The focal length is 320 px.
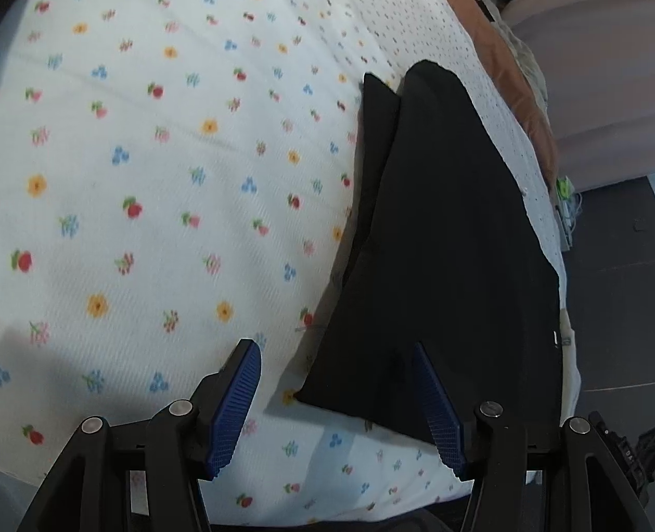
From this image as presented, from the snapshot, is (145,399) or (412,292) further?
(412,292)

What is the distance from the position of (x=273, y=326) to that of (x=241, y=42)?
0.15 metres

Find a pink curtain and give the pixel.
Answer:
(642,73)

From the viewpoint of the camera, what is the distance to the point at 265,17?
0.15 m

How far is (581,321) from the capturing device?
1.42 metres

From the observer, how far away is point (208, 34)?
0.12 metres

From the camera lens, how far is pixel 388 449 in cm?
16.6

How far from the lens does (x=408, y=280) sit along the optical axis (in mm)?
175

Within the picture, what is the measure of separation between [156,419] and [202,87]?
132 mm

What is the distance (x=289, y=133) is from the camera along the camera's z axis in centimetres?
15.5

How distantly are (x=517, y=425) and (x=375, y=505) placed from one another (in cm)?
14.2

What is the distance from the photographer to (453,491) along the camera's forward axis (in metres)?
0.21

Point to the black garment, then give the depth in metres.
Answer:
(439, 255), 0.202 metres

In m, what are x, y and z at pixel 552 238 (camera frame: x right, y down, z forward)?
(0.667, -0.078, 0.767)

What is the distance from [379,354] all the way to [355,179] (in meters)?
0.10

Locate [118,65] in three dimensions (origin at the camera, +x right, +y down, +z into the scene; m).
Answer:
(-0.086, -0.081, 0.089)

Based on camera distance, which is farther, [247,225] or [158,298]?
[247,225]

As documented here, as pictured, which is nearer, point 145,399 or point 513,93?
point 145,399

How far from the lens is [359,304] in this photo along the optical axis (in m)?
0.15

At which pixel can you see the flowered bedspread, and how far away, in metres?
(123, 135), 0.092 metres

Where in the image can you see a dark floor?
[627, 296]
